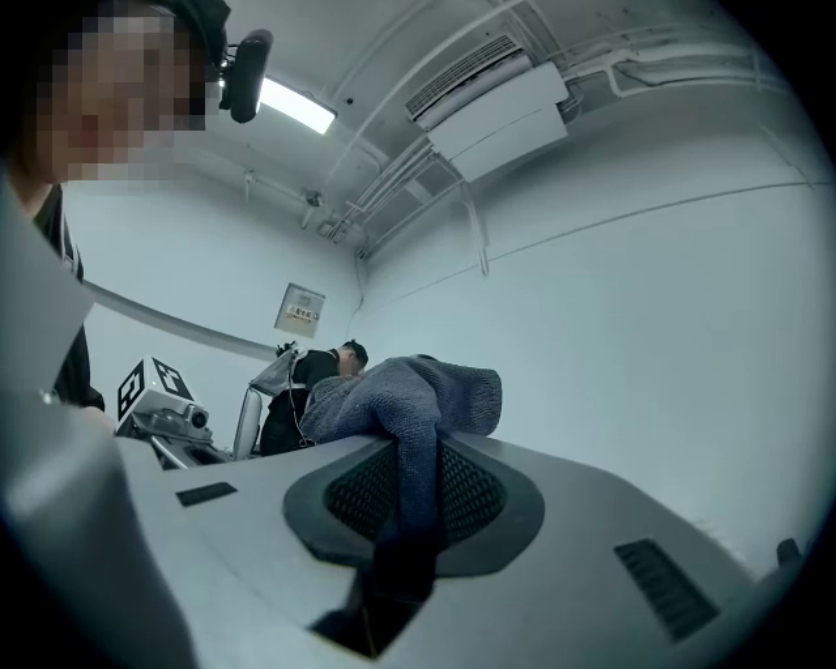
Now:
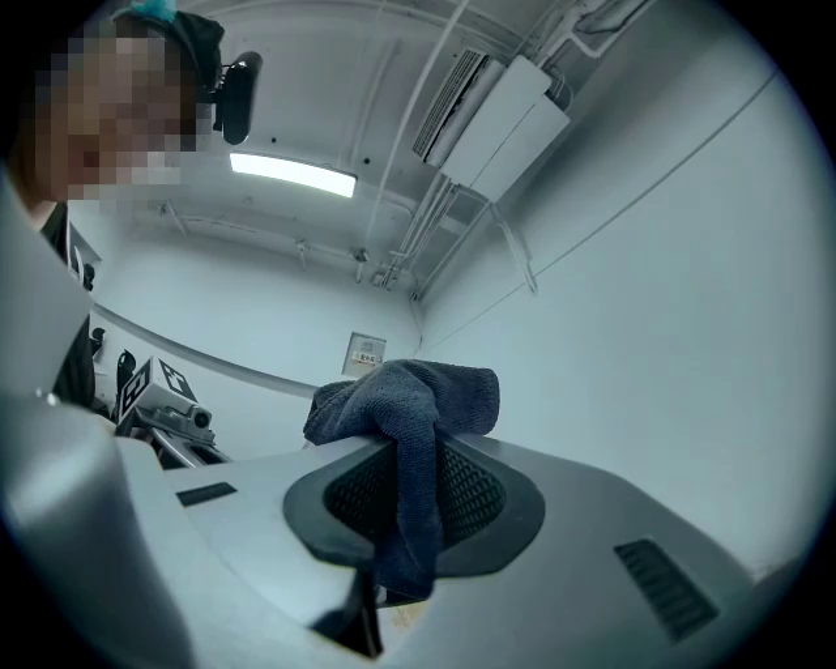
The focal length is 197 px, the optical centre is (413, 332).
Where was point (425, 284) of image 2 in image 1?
[375, 244]
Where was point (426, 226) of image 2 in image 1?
[392, 185]
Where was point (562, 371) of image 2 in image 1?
[499, 350]
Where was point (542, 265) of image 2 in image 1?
[499, 253]
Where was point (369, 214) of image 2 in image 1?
[335, 158]
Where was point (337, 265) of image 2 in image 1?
[284, 206]
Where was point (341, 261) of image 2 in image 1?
[289, 202]
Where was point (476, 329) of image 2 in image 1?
[422, 299]
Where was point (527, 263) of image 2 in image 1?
[483, 247]
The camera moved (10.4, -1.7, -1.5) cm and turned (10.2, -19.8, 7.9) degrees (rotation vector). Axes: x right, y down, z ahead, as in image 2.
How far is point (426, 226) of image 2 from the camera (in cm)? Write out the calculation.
Same point in image 1: (392, 185)
Lens distortion: too large to triangulate
Estimated depth ≈ 196.2 cm
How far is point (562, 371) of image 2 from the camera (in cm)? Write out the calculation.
Same point in image 1: (499, 350)
Lens distortion: too large to triangulate
Estimated depth ≈ 81.4 cm
